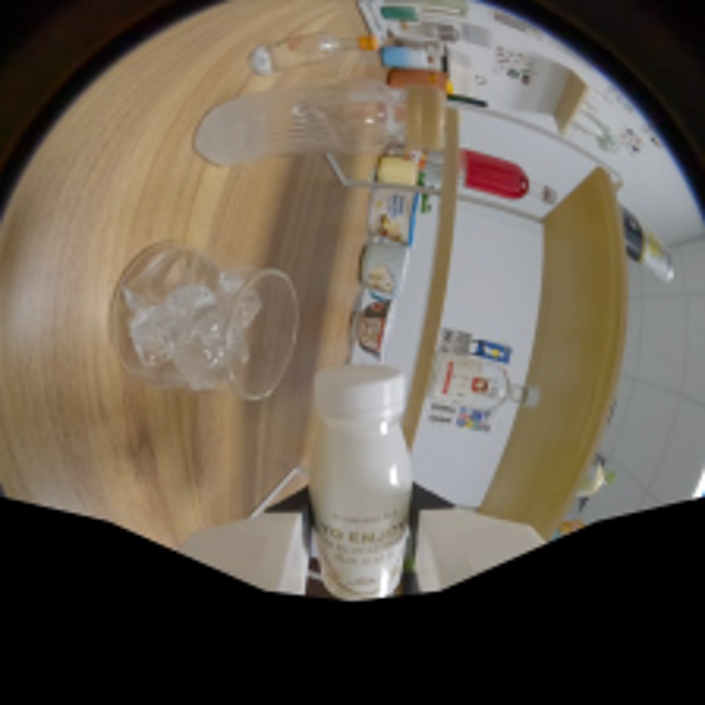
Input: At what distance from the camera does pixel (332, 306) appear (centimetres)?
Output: Approx. 46.4 cm
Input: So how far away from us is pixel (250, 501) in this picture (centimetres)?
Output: Approx. 28.9 cm
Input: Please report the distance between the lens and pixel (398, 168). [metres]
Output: Approx. 0.527 m
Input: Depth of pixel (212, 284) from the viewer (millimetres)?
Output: Approx. 105 mm
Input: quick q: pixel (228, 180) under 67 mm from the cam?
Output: No
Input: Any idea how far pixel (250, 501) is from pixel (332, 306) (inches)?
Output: Approx. 13.0 in
